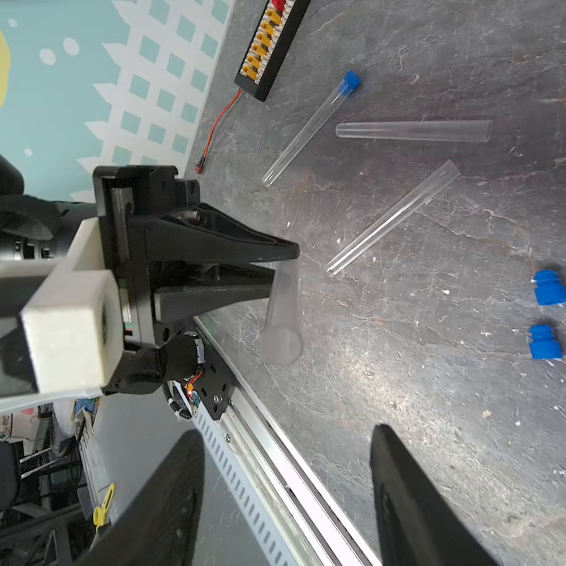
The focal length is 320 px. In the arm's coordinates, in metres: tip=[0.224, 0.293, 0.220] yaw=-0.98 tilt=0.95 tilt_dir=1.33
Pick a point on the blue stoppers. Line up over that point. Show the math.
Blue stoppers: at (549, 288)
Spot straight below the gripper: (470, 384)
Offset right in the image: about 0.056 m
Offset up in the image: about 0.064 m
Image right, in the arm's axes = (cos(yaw), sin(yaw)) = (cos(-0.98), sin(-0.98)) = (0.557, -0.830)
Image up, in the arm's axes = (-sin(yaw), cos(yaw)) = (0.830, 0.557)
Move = offset right * image right + offset up * image up = 0.056 * (0.557, -0.830) + 0.064 * (0.830, 0.557) = (0.084, -0.011) m
Goal = tip + move = (0.224, 0.293) + (0.084, -0.011) = (0.308, 0.282) m
Length of the move = sqrt(0.084^2 + (-0.011)^2) = 0.085 m
Lined up before moving (within 0.02 m)? 0.085 >= 0.02, so no
